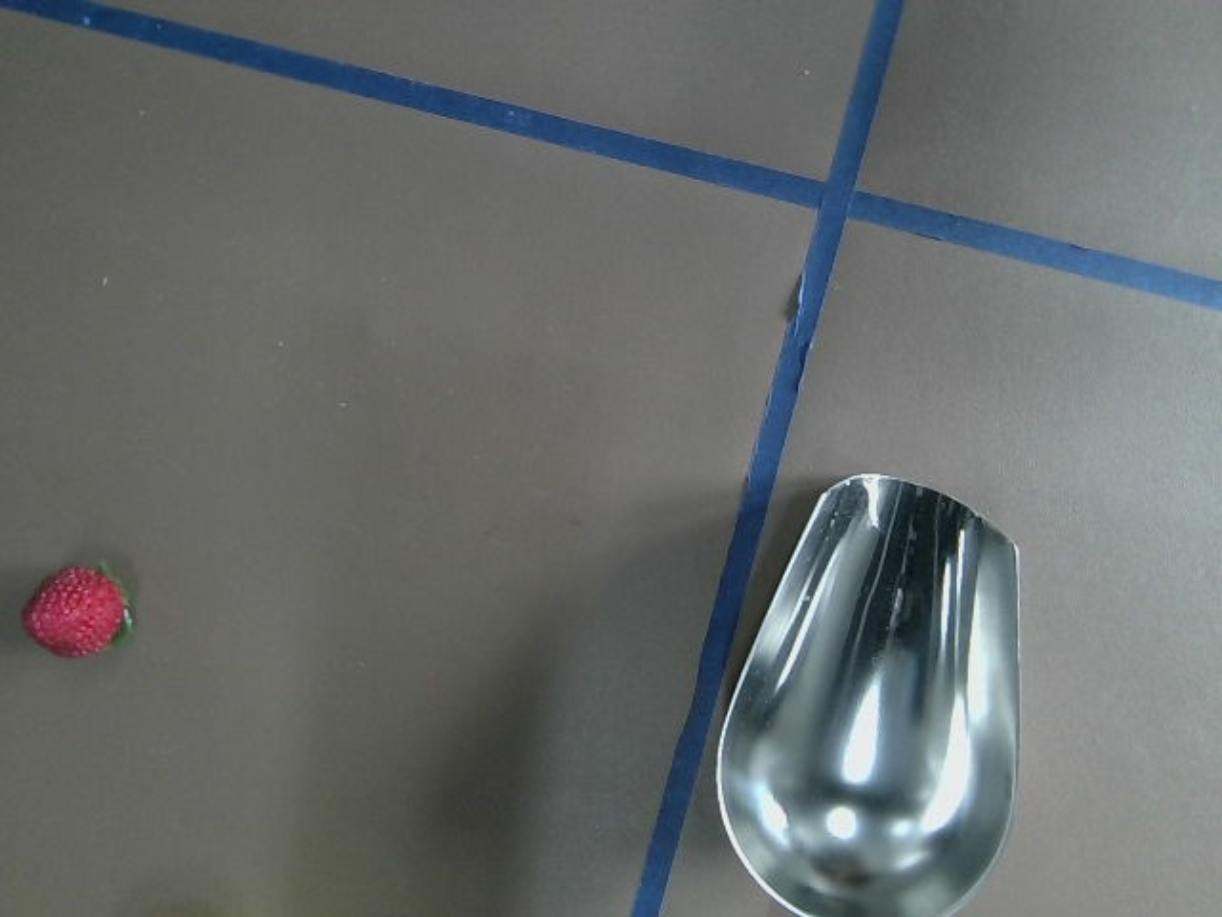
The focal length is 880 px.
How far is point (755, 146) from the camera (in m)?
0.319
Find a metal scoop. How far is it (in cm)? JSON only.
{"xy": [869, 709], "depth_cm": 30.4}
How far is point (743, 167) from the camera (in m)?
0.320
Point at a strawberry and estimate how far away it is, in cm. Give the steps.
Location: (77, 612)
Opposite edges: (49, 578), (107, 648)
Size in pixels = sqrt((107 - 49)**2 + (648 - 578)**2) = 91 px
Actual size ~ 3.2 cm
Depth = focal length * actual size / size in pixels = 880 * 3.2 / 91 = 30.9 cm
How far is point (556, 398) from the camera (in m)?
0.326
